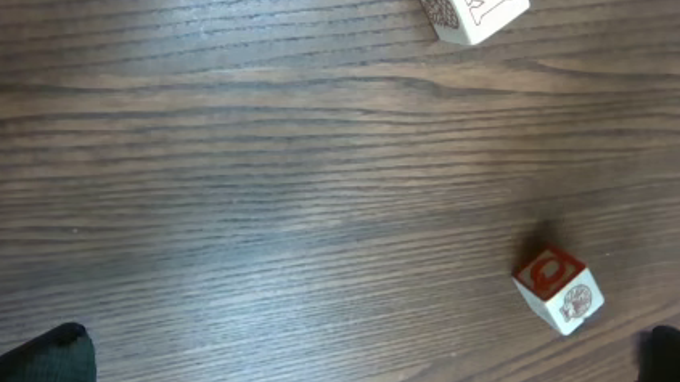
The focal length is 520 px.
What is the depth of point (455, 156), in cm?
25.1
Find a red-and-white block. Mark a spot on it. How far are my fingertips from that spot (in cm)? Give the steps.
Where the fingertips would meet: at (353, 354), depth ≈ 9.5 cm
Red-and-white block: at (555, 281), depth ≈ 27.0 cm
Forward = object depth − fingertip depth = 27.0 − 9.5 = 17.5 cm
Right of the fingertips ≈ 10.3 cm
Down from the fingertips ≈ 2.4 cm
Straight-line distance = √(forward² + right² + down²) = √(17.5² + 10.3² + 2.4²) = 20.4 cm
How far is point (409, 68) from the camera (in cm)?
22.9
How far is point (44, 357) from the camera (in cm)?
8.0
